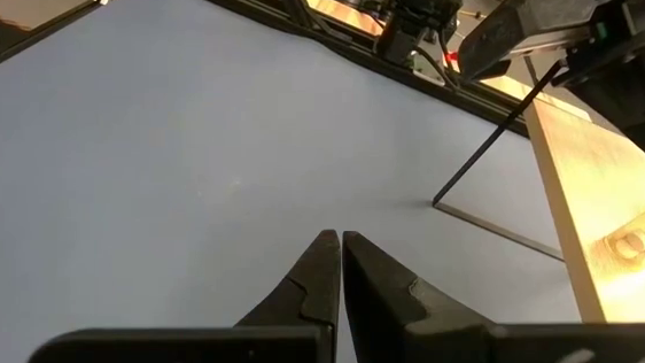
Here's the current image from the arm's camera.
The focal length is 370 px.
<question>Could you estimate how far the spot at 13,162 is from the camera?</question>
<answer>About 28.0 centimeters.</answer>
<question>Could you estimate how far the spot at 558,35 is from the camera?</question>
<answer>About 16.4 centimeters.</answer>
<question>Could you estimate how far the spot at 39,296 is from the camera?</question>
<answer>About 22.8 centimeters.</answer>
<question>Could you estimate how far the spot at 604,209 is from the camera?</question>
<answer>About 22.6 centimeters.</answer>
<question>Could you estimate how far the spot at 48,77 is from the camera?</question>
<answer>About 34.7 centimeters.</answer>
